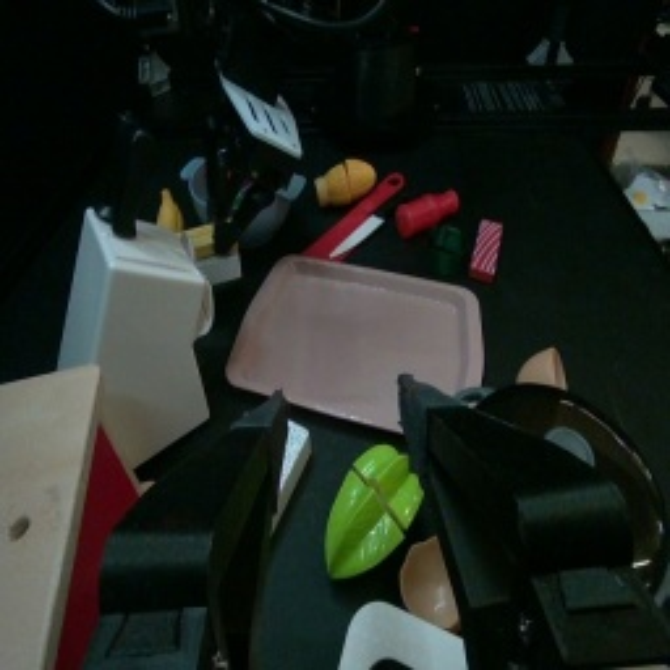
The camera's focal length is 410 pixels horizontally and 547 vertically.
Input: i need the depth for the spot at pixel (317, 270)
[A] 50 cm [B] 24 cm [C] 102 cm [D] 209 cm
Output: [A] 50 cm
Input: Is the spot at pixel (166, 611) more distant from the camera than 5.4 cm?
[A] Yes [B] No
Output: [A] Yes
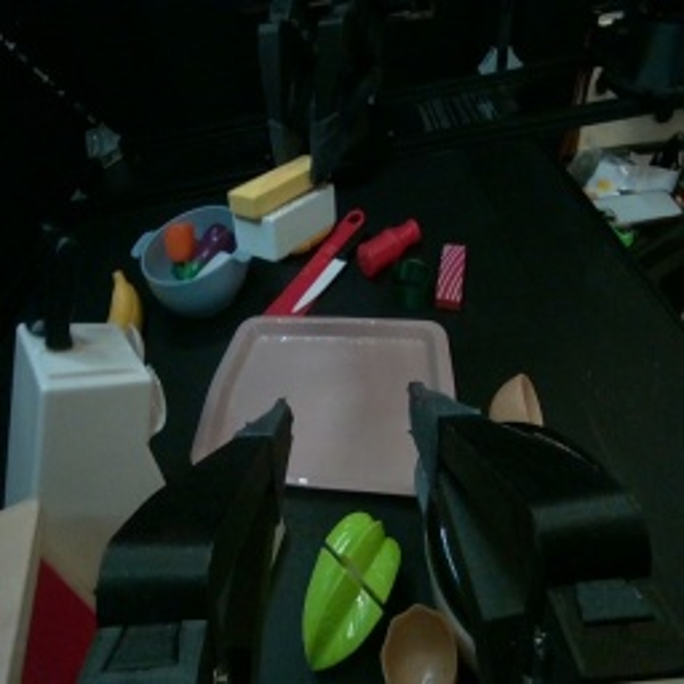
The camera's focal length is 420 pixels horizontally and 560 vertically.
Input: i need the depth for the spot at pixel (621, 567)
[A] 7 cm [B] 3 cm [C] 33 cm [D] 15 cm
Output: [A] 7 cm
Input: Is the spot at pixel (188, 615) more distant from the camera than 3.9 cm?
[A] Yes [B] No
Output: [A] Yes
